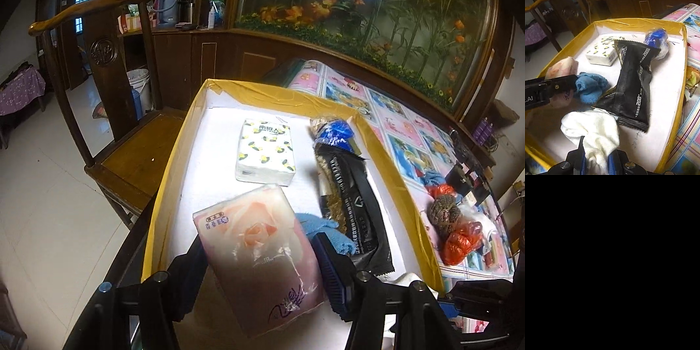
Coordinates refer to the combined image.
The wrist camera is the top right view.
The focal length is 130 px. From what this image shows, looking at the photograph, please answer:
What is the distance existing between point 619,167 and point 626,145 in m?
0.069

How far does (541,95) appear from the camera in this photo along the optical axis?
0.334ft

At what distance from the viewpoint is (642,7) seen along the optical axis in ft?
4.034

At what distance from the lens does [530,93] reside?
0.095 metres

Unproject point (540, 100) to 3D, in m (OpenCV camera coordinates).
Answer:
(-0.063, 0.010, 0.102)

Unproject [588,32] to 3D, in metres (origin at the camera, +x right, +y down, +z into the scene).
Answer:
(-0.056, -0.143, 0.310)

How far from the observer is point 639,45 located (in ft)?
0.571

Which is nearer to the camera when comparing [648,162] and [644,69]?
[648,162]

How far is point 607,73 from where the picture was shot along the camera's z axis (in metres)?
0.227

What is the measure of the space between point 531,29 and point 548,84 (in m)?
3.555

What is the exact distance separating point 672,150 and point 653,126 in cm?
3.6

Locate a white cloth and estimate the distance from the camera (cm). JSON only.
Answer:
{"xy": [595, 129], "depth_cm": 10.5}

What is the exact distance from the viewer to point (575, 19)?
28.05 inches

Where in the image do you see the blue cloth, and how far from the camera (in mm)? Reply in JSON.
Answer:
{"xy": [590, 87], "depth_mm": 158}

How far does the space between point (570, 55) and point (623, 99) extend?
189 mm

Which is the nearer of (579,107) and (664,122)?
(664,122)

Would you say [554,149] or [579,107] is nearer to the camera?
[554,149]

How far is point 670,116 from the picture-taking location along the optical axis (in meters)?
0.147

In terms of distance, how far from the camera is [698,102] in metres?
0.153
